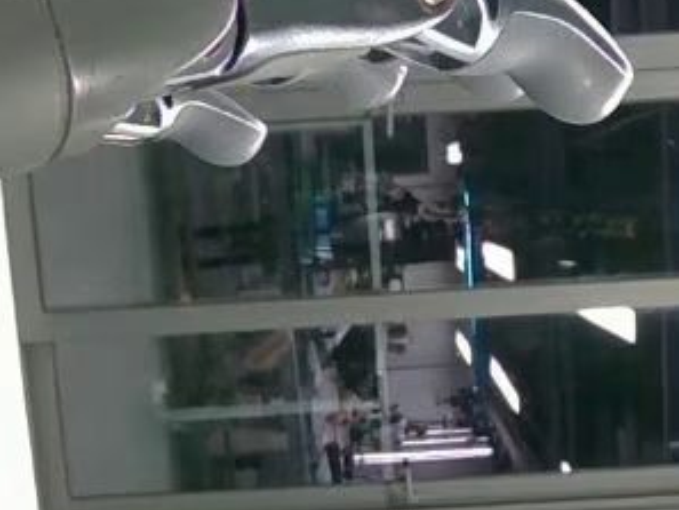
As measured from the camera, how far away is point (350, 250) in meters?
2.68

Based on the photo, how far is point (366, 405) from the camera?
2701 mm

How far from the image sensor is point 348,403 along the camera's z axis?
8.872ft

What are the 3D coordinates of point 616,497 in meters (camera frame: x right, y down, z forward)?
(0.747, 0.654, 2.580)

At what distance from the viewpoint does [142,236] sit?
107.09 inches

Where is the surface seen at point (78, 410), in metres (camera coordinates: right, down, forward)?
(-0.723, 0.437, 2.732)

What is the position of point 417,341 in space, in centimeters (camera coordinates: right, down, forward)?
(21.4, 24.1, 268.0)

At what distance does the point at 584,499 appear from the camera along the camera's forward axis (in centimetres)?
258.9

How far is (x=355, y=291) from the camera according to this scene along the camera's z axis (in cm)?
268.1

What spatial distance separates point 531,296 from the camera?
2.62 m

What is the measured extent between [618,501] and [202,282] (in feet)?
4.19

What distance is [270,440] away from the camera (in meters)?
2.73

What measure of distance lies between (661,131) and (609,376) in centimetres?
66.0

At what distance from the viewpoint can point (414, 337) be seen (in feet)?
8.79
